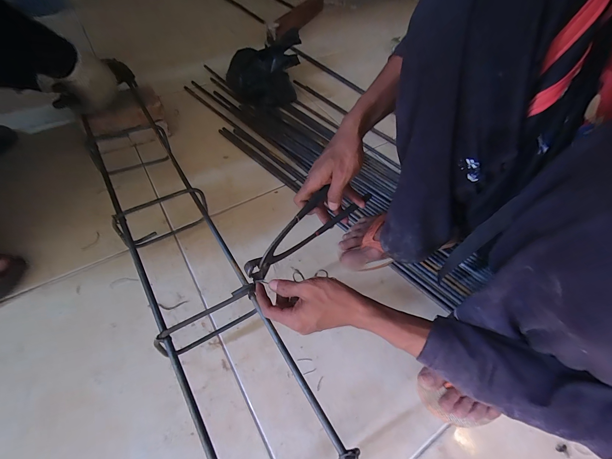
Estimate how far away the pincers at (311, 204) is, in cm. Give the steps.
Endpoints: (252, 279), (354, 203)
Physical span ≈ 18.2 cm
Apparent span = sqrt((354 - 252)^2 + (279 - 203)^2) = 127 px
Focal length ≈ 280 px
Distance from the camera = focal length * physical span / apparent span = 280 * 18.2 / 127 = 40.1 cm
